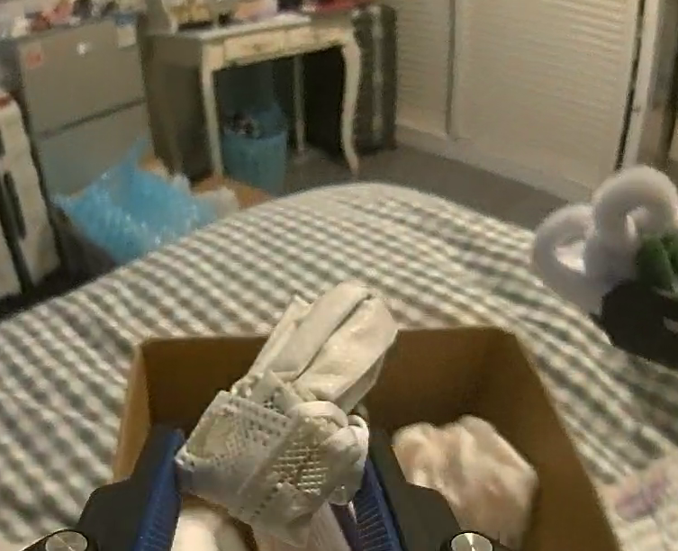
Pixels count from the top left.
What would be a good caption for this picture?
A gripper lifts a pale, crumpled cloth over a box in a bedroom.
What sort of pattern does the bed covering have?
A checked, gingham-like pattern
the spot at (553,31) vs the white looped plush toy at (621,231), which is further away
the spot at (553,31)
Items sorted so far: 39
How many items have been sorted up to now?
39 items
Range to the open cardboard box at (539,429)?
0.287 meters
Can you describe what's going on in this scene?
A gripper holds a bunched-up, whitish piece of fabric with a perforated section above a box on a bed. More soft, pale items lie inside the box, and a fluffy white looped object is off to the right. Behind the bed are a pale table with curved legs, a grey cabinet or fridge, and some blue plastic.
